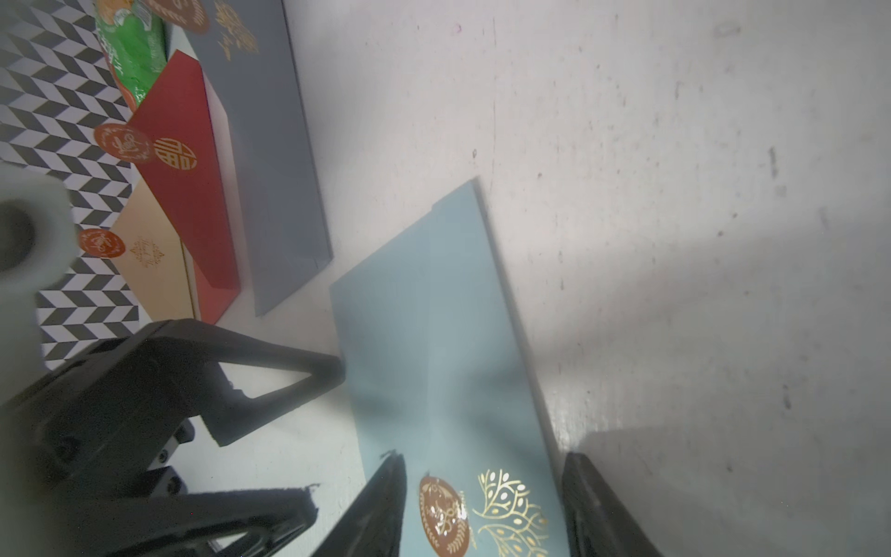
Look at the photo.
(1) Packing a shelf left to right in the order shown in the photo, does the light blue envelope seen at column 437, row 384 go in before or after the red envelope seen at column 165, row 140?
Solution: after
(2) Would it be incorrect to say the round brown seal seen at column 443, row 511 sits farther from the lens than the red envelope seen at column 165, row 140?
Solution: yes
(3) Viewing this image upside down (turned, not mirrored), which side of the round brown seal seen at column 443, row 511 is the red envelope seen at column 165, row 140 on, right or left?
Solution: right
(4) If a horizontal line swept down the image from its top edge, which would it touch first, the light blue envelope seen at column 437, row 384 or the red envelope seen at column 165, row 140?
Solution: the red envelope
